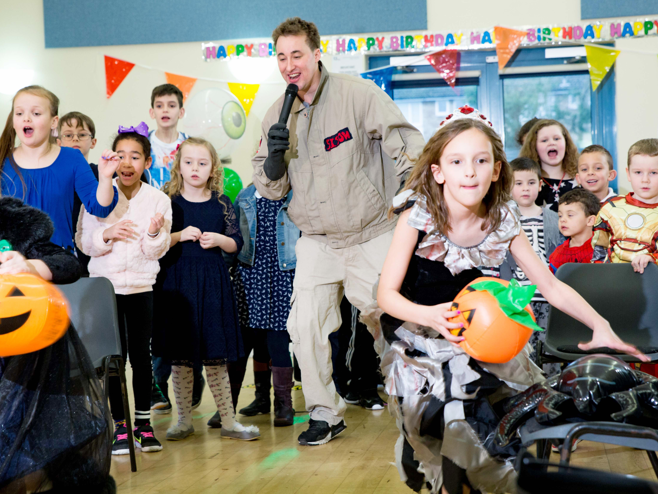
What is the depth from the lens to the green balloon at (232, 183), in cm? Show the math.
Opposite edges: (232, 169), (232, 203)
Physical size across the line of sight ≈ 21.4 cm
Size in pixels = 203 − 169 = 34 px
Focal length ≈ 680 px
Distance = focal length × physical size ÷ size in pixels = 680 × 21.4 ÷ 34 = 428.0 cm
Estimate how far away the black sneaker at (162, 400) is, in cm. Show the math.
Opposite edges: (155, 382), (155, 413)
Physical size across the line of sight ≈ 17.2 cm
Size in pixels = 413 − 382 = 31 px
Distance = focal length × physical size ÷ size in pixels = 680 × 17.2 ÷ 31 = 377.3 cm
